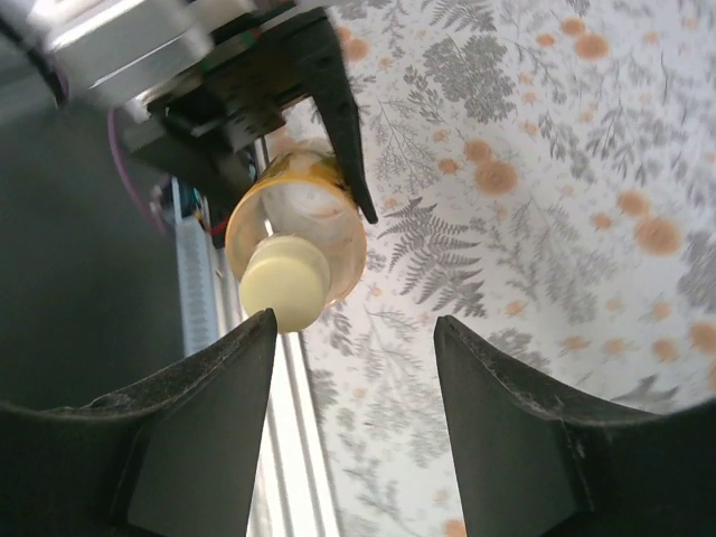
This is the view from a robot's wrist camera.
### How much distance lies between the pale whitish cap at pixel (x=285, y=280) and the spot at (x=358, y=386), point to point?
around 31.6 cm

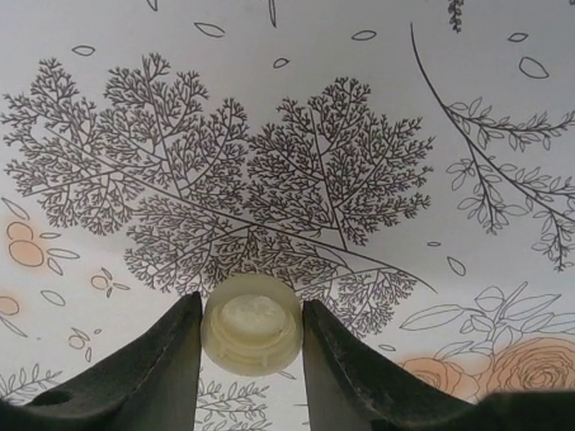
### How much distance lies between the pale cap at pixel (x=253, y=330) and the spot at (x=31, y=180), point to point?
around 7.9 cm

